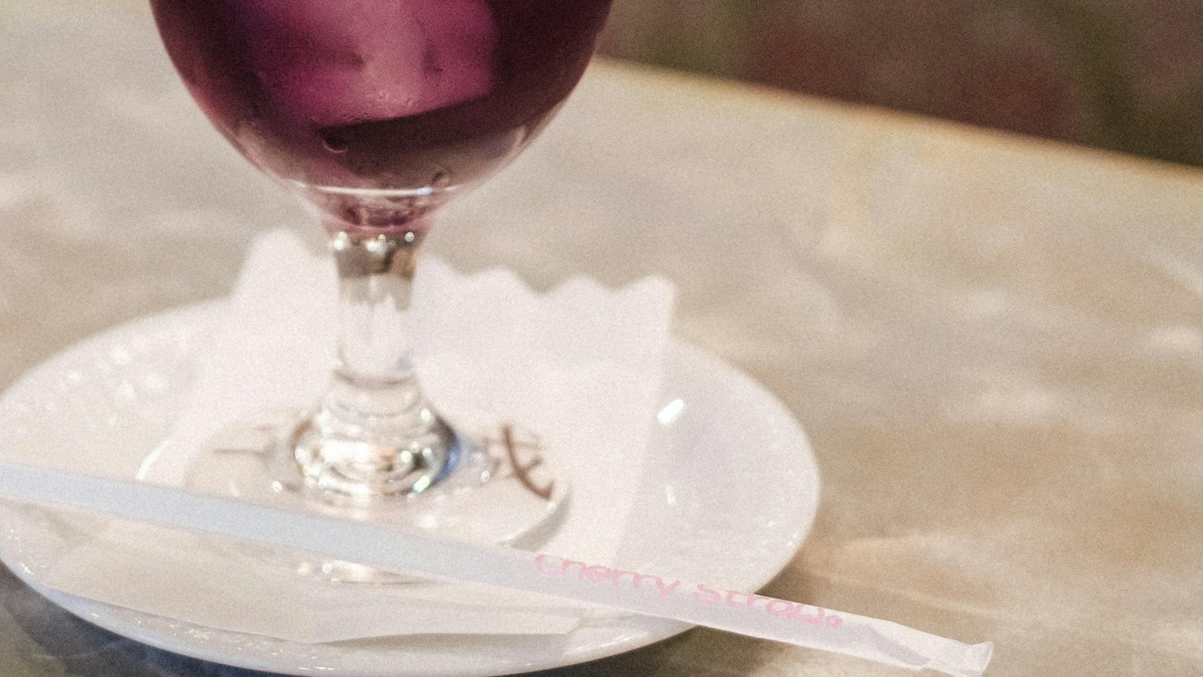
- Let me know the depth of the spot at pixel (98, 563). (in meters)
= 0.689
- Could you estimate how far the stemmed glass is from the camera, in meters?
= 0.698
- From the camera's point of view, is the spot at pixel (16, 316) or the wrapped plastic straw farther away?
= spot at pixel (16, 316)
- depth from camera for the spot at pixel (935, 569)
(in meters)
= 0.708
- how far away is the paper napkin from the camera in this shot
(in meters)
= 0.769
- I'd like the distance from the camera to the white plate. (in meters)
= 0.708
